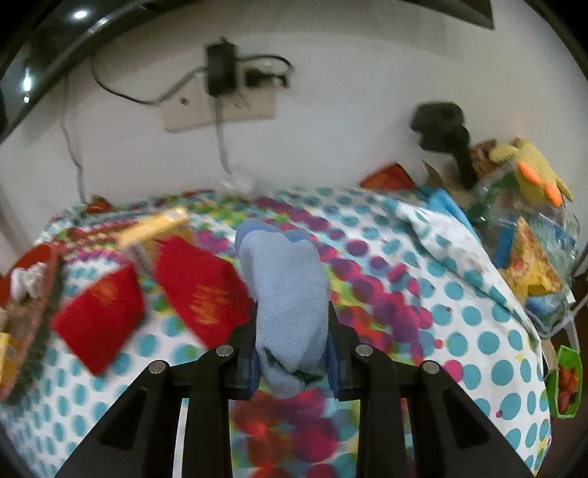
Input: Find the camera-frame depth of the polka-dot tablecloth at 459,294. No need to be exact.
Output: 0.19 metres
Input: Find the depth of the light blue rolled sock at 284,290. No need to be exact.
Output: 0.10 metres
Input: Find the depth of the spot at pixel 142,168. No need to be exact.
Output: 0.32 metres
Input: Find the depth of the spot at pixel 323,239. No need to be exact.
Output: 0.26 metres
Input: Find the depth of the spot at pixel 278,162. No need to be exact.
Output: 0.32 metres
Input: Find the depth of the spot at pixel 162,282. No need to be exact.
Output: 0.17 metres
